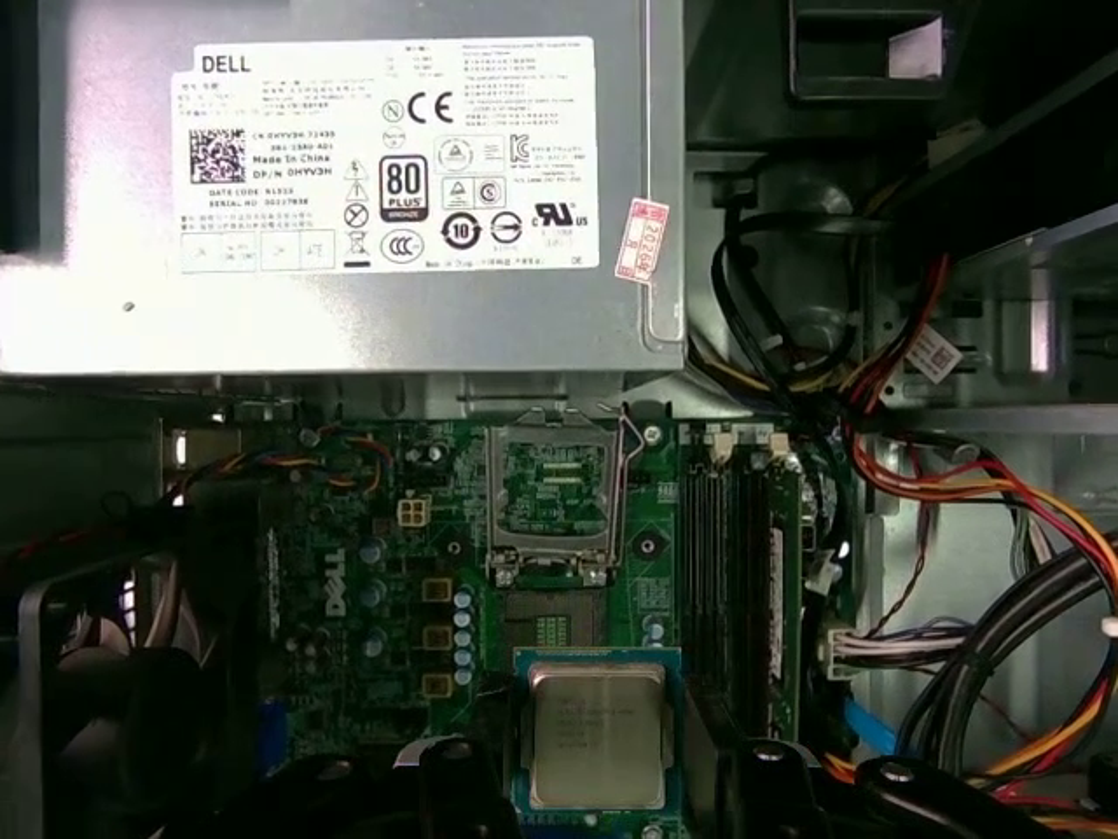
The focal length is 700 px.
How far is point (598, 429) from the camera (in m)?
0.27
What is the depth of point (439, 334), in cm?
12.6
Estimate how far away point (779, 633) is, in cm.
24.6
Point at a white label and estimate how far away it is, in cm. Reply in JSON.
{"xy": [351, 177], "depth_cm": 12.5}
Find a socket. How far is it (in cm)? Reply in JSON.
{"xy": [556, 492], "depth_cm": 26.7}
